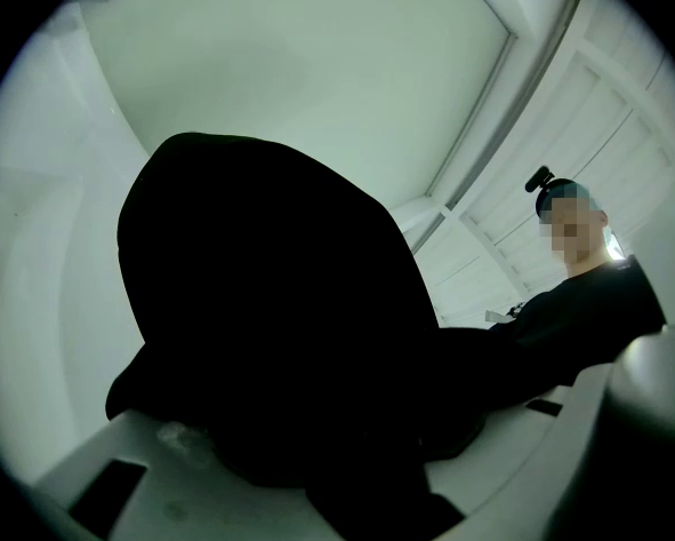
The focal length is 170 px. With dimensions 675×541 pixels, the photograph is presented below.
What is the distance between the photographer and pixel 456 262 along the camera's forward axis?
1.985 metres

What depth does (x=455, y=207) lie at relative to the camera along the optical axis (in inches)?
57.78

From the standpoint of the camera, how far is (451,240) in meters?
1.880

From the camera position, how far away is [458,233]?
175.0cm

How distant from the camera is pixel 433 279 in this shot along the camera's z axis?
2497 mm

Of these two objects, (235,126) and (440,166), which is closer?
(235,126)

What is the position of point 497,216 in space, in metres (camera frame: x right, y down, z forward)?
(1.568, -0.538, 1.296)

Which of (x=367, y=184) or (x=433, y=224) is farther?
(x=433, y=224)

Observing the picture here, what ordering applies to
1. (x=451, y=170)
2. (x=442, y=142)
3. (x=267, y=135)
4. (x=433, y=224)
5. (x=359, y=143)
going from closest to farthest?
(x=267, y=135) < (x=359, y=143) < (x=442, y=142) < (x=451, y=170) < (x=433, y=224)

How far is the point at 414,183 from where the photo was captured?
125.1 cm

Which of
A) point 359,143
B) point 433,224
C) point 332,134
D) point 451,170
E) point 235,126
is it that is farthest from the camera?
point 433,224

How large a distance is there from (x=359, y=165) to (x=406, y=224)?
82.0 centimetres

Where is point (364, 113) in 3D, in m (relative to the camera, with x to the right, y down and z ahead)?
(0.104, -0.614, 0.538)

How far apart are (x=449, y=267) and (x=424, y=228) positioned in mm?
718

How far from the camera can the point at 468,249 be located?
1749mm

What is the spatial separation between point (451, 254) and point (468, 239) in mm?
452

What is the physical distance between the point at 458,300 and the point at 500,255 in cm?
102.1

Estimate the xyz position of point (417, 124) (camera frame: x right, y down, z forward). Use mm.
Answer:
(419, -780, 709)

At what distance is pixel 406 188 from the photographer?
124.5 centimetres

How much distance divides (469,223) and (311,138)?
179.0 centimetres

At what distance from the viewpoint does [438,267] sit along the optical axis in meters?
2.293

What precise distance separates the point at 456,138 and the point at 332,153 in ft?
3.717

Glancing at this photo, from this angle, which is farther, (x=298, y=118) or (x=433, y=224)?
(x=433, y=224)
